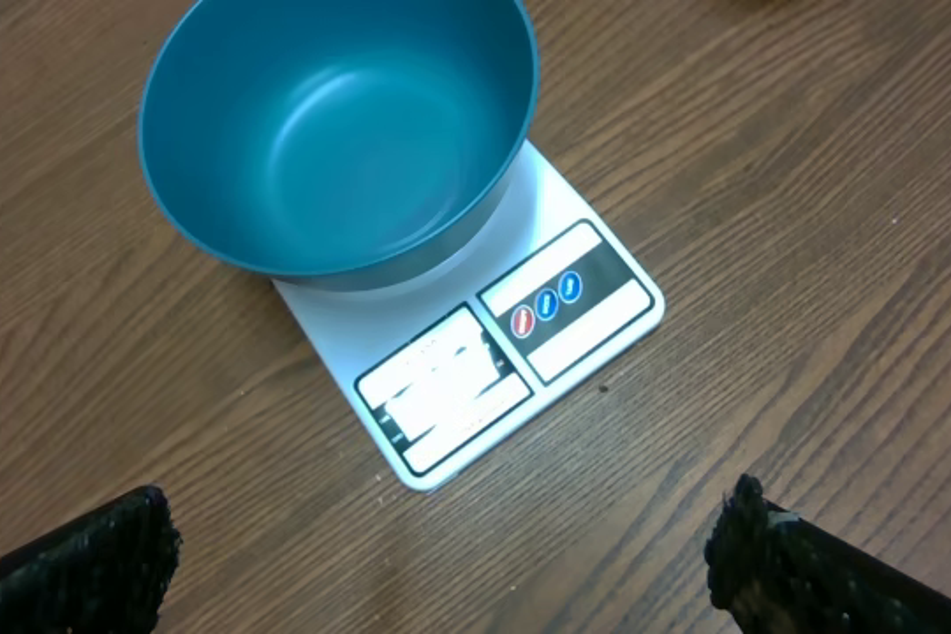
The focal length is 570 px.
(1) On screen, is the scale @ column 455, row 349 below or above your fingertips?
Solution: Above.
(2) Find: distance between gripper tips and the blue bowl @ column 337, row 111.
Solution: 0.258m.
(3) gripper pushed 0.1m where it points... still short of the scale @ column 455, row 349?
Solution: Yes.
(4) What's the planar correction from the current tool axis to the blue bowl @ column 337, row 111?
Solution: 0.062m left; 0.037m up.
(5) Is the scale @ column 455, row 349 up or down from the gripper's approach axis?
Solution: Down.
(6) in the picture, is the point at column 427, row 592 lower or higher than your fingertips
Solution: Lower.
